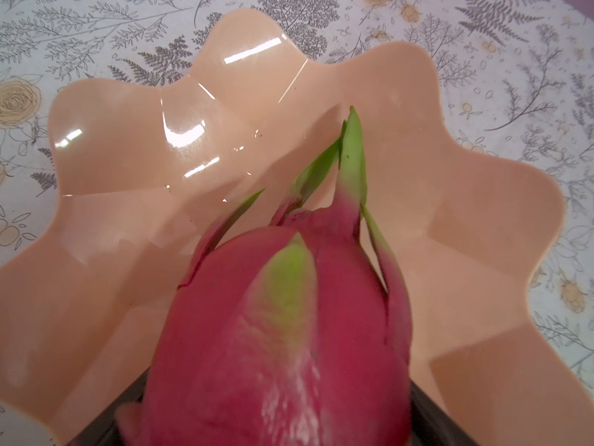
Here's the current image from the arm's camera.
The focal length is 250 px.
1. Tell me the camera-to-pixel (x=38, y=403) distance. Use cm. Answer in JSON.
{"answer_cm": 8.5}
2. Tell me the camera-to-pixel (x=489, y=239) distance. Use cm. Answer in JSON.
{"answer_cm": 13.5}
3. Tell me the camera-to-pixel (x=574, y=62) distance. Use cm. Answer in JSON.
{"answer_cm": 26.3}
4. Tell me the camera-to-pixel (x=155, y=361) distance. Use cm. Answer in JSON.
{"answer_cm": 6.5}
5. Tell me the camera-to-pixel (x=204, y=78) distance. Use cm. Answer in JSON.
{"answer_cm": 13.5}
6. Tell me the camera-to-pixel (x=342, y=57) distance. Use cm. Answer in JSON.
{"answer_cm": 22.5}
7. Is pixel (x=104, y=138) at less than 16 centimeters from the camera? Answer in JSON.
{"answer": true}
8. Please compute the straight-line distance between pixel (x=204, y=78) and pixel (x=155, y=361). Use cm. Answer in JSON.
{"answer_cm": 13.0}
